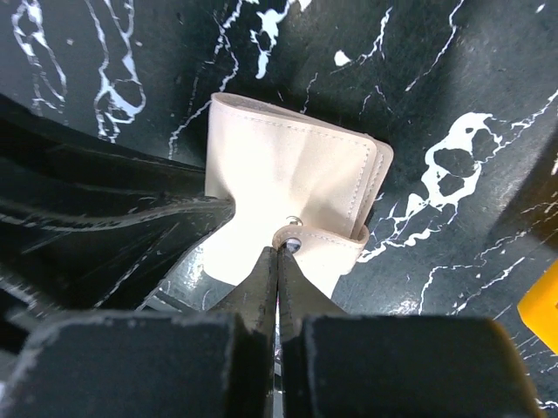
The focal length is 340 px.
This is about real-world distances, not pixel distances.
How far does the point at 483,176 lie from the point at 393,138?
0.130ft

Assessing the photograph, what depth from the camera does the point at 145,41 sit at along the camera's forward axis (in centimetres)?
15.2

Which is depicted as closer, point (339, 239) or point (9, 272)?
point (9, 272)

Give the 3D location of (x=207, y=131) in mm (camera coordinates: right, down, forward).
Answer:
(-37, -40, 167)

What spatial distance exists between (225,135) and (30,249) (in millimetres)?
81

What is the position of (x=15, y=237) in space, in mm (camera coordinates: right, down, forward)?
(-71, 7, 89)

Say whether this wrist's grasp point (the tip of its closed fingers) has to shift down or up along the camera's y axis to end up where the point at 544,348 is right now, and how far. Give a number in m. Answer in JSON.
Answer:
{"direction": "down", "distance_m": 0.051}

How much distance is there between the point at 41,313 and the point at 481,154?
16.3 cm

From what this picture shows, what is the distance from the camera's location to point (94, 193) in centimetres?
10.7

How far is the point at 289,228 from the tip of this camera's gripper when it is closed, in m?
0.013

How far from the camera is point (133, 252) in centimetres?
13.1

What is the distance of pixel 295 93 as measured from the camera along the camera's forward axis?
0.144 m

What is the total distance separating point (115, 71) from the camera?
16.5 cm

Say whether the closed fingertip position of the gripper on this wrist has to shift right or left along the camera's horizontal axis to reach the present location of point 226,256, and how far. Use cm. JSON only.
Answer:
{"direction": "left", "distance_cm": 2.9}

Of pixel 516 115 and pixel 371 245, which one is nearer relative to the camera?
pixel 516 115

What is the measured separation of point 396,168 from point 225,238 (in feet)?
0.294

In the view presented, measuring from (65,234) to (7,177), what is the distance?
0.029 meters

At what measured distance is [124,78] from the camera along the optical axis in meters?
0.165

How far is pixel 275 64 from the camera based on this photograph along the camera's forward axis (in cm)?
14.0

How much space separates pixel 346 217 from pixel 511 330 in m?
0.112

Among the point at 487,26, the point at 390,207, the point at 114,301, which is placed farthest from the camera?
the point at 390,207

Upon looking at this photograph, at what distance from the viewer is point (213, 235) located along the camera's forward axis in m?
0.178

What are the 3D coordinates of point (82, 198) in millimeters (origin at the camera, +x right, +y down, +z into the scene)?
(-59, -4, 100)

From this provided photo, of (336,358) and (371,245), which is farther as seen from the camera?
(371,245)

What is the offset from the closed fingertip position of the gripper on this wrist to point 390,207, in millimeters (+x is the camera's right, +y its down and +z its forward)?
(52, -22, 10)

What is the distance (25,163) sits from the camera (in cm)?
11.1

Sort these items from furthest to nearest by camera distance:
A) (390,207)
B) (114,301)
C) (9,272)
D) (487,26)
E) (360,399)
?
(390,207)
(114,301)
(487,26)
(9,272)
(360,399)
